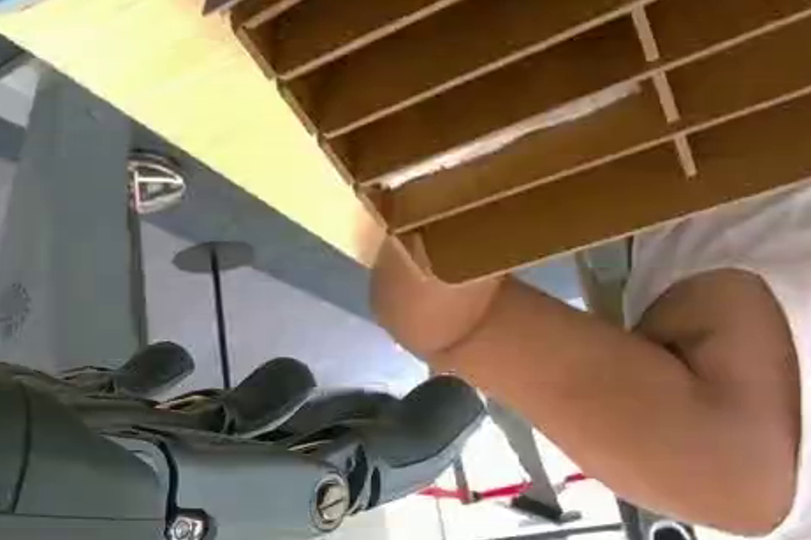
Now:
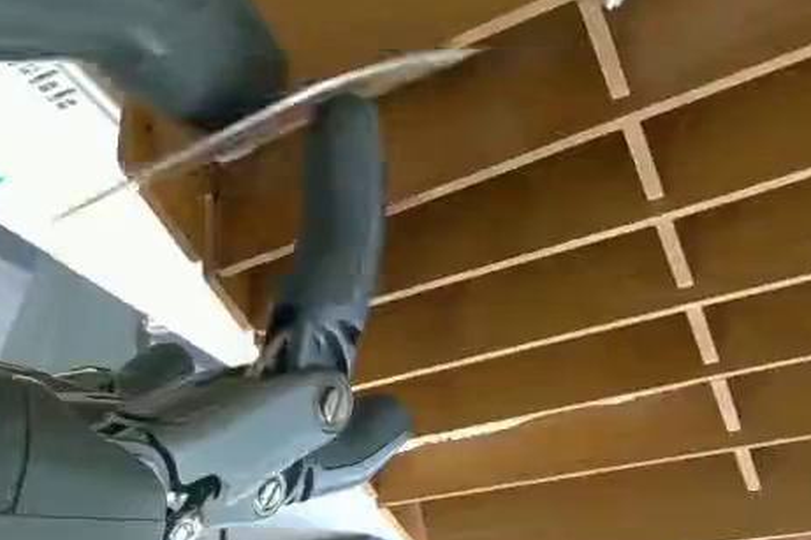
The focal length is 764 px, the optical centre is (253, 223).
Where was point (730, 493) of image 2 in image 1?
[674, 183]
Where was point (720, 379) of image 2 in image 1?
[660, 72]
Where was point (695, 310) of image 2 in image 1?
[639, 10]
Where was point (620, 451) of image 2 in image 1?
[583, 153]
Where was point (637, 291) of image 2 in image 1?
out of view
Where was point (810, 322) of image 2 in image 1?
[730, 14]
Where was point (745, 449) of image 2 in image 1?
[681, 135]
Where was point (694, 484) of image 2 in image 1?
[645, 181]
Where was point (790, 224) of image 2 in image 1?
out of view
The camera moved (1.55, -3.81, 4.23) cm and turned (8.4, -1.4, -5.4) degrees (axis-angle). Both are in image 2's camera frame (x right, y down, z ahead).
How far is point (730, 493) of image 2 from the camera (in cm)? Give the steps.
Same point in image 1: (674, 183)
Lens distortion: small
Corrected for the turn = (674, 183) rotated by (-8.4, 1.4, 5.4) degrees = (698, 337)
Parallax in y = 337 - 493 = -156 px
Pixels from centre = 337 - 223 = 114 px
Depth = (focal length * move down - pixels from centre * move ahead) / parallax = (764 * (-3.81) - 114 * 4.23) / (-156) = (-2910.84 - 482.22) / (-156) = -3393.06 / (-156) = 21.8 cm
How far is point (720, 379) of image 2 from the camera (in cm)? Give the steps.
Same point in image 1: (660, 72)
Lens distortion: small
Corrected for the turn = (660, 72) rotated by (-8.4, 1.4, 5.4) degrees = (685, 224)
Parallax in y = 224 - 379 = -155 px
Pixels from centre = 224 - 223 = 1 px
Depth = (focal length * move down - pixels from centre * move ahead) / parallax = (764 * (-3.81) - 1 * 4.23) / (-155) = (-2910.84 - 4.23) / (-155) = -2915.07 / (-155) = 18.8 cm
